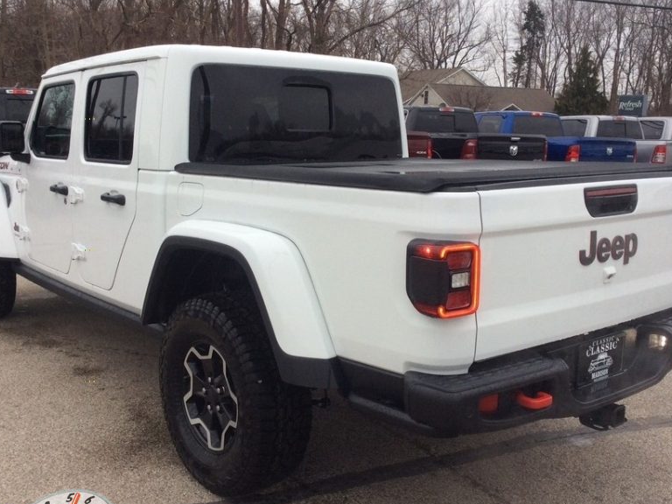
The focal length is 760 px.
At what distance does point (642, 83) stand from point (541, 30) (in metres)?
11.9

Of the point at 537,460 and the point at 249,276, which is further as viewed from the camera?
the point at 537,460

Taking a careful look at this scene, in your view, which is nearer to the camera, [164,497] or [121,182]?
[164,497]

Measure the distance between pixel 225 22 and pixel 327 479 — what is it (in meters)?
26.0

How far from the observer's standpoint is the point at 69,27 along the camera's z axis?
3088cm

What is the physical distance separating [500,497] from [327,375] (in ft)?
3.88

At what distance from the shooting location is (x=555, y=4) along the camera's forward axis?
6203 centimetres

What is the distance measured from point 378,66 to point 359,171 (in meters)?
1.75

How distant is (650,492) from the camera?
356cm

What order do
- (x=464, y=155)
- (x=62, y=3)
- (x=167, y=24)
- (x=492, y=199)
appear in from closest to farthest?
(x=492, y=199) → (x=464, y=155) → (x=167, y=24) → (x=62, y=3)

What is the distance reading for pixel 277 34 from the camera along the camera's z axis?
2805 cm

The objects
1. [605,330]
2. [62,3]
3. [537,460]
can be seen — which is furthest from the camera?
[62,3]

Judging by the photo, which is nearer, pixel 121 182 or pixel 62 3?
pixel 121 182

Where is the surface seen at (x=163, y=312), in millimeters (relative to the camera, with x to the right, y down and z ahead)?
(-862, 303, 3784)

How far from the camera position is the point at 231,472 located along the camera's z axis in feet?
10.5

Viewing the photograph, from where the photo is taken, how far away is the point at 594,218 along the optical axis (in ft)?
9.93

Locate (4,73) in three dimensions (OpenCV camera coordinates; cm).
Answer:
(-1649, -891, 3782)

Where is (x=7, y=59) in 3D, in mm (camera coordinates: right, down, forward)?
(-16134, -9473, 37292)

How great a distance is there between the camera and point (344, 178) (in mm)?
2833

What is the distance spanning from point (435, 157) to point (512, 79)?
2387 inches

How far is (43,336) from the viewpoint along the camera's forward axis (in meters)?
5.82

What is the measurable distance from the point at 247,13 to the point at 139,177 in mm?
23890

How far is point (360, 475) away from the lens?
3682 mm
